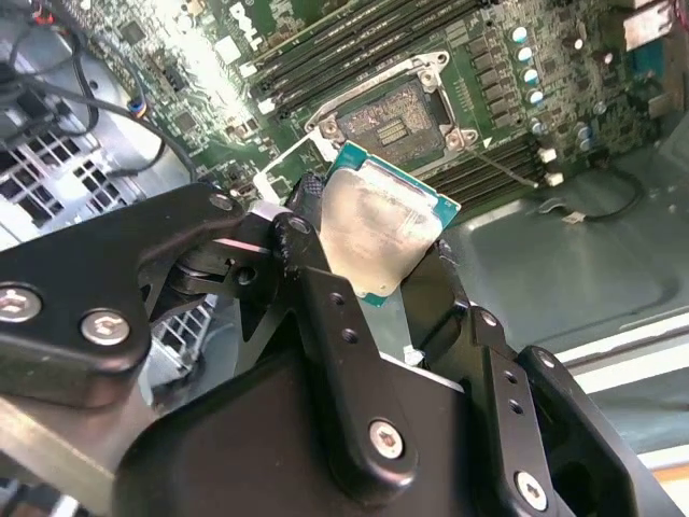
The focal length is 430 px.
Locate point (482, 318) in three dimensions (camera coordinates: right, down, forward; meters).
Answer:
(0.039, 0.017, 0.119)

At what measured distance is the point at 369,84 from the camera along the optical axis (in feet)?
0.895

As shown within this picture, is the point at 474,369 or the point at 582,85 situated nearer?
the point at 474,369

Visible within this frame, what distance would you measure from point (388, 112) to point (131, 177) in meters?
0.201

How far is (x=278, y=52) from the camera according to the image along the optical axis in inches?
10.28

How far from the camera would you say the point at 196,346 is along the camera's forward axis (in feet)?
1.119

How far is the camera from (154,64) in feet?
0.884

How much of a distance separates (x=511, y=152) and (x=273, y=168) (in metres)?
0.168

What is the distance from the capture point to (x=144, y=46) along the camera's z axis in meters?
0.264

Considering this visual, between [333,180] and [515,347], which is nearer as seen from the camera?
[333,180]

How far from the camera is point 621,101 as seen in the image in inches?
10.90

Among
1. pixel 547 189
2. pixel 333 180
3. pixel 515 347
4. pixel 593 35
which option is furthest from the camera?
pixel 547 189

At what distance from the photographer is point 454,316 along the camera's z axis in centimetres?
12.4

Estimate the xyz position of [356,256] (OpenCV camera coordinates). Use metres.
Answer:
(0.005, 0.000, 0.150)

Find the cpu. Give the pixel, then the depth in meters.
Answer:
[377, 228], 0.144 meters

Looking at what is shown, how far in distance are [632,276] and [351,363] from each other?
0.218 meters

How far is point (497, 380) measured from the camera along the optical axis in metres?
0.090

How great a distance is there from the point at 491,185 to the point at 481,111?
5.6cm
